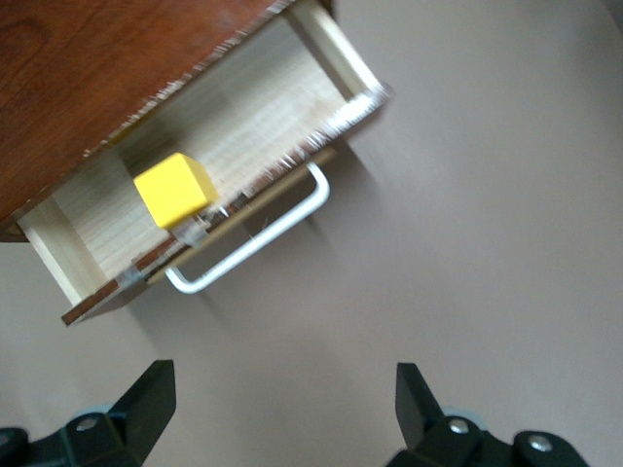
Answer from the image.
How far away from the viewer does the surface at (52, 270) sit, in cm? Round it. Just the number.
Answer: 32
Please tell me whether the surface at (51, 57) or the surface at (591, 379) is farther from the camera.
Answer: surface at (591, 379)
The surface at (122, 331) or the surface at (52, 451): which one is nearer the camera?
Answer: surface at (52, 451)
For my depth test, please say which of the surface at (177, 228) and the surface at (598, 418) is the farther object.
Answer: surface at (598, 418)
Using depth, how far is the surface at (177, 228) from the surface at (122, 331), in cm? Round it. Just the number.
Answer: 25
